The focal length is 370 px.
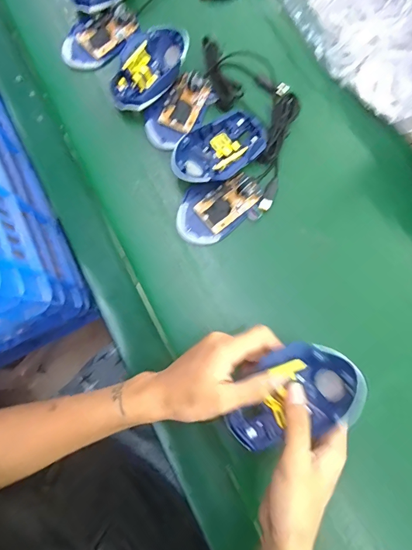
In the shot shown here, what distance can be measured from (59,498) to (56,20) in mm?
592

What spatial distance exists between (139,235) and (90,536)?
316 mm

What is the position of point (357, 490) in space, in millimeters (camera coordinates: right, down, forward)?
(301, 423, 762)

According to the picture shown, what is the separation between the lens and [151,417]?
34.7 centimetres

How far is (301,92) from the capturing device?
20.21 inches

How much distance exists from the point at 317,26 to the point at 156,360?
1.553 ft

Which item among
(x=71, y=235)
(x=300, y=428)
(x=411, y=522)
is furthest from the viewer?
(x=411, y=522)

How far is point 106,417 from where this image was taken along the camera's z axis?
0.353 m

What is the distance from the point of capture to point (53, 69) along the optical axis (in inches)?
18.61

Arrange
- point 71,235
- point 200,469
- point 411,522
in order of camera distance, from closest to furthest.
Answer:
point 200,469 < point 71,235 < point 411,522

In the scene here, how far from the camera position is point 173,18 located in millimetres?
496

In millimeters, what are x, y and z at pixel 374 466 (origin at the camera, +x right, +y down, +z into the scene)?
(334, 376, 757)

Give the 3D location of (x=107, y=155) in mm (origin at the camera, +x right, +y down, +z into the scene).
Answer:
(-129, -158, 469)

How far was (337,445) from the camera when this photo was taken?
32.7 centimetres

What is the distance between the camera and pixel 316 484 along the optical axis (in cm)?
31.6

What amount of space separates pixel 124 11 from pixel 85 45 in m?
0.070

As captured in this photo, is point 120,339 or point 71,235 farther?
point 71,235

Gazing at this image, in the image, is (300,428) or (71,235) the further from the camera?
(71,235)

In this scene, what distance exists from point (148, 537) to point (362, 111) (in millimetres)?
598

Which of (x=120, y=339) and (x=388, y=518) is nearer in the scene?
(x=120, y=339)

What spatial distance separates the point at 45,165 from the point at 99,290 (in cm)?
18.5

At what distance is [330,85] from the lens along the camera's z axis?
50.1cm

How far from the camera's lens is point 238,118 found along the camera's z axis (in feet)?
1.455
